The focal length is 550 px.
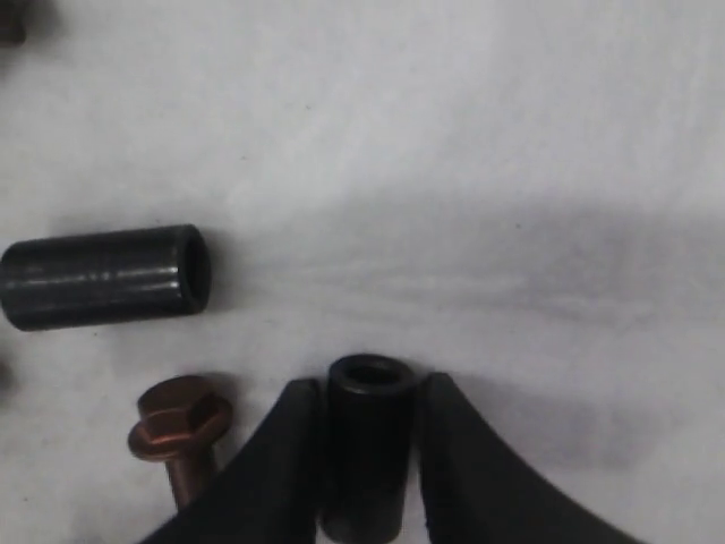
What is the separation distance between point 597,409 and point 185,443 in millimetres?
87

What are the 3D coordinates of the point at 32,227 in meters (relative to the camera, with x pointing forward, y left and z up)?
(0.113, 0.067, 0.004)

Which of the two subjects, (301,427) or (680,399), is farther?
(680,399)

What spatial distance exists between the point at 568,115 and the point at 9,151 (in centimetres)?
10.9

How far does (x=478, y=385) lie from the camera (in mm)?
122

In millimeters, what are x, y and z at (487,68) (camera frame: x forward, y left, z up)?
(107, -23, 34)

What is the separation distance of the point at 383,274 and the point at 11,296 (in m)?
0.069

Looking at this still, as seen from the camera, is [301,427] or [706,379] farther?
[706,379]

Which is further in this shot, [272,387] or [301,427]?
[272,387]

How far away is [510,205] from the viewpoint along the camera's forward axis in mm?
113

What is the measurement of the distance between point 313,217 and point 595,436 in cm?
7.9

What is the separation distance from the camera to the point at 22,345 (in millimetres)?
118

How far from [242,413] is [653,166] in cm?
10.0

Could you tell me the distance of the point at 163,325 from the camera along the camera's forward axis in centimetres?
11.8

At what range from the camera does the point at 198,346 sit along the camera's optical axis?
0.119m

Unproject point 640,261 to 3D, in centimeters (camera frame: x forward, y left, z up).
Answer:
(11.6, -5.7, -0.3)

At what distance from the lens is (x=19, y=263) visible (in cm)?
10.1

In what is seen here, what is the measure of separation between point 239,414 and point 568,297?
7.5cm

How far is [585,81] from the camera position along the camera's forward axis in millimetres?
108

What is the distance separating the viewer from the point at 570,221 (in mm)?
114

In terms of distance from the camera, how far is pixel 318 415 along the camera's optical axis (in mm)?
104
